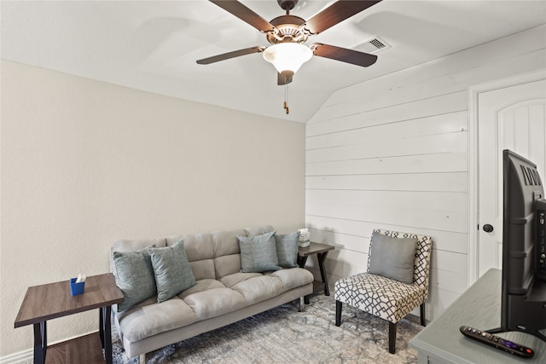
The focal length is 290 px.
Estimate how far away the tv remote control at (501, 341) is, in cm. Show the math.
Opposite edges: (459, 328), (533, 356)
True size across the line of sight ~ 26.4 cm
Size in the image = sqrt((533 - 459)**2 + (356 - 328)**2) = 79 px
Distance from the camera = focal length * true size / size in the image = 290 * 26.4 / 79 = 96.9 cm
